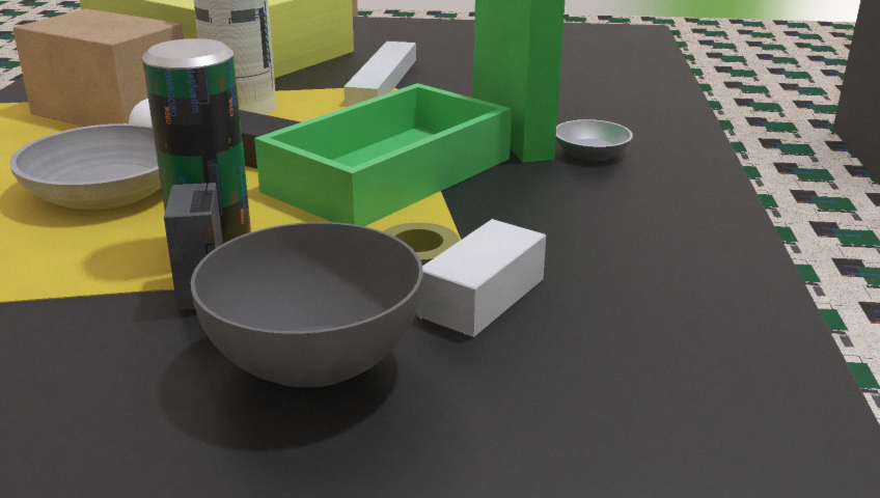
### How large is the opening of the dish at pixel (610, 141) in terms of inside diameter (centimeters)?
6.1

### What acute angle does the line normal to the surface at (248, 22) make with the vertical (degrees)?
90

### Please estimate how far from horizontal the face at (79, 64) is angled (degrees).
90

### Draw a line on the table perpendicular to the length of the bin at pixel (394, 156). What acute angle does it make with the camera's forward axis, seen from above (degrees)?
50

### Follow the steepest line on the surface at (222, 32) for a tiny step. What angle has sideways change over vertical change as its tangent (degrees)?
0

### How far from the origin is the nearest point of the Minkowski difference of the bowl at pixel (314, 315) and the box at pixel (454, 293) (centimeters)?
1.8

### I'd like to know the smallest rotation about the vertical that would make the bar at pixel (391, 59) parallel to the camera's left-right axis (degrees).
79

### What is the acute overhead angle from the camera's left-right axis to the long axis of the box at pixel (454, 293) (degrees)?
56

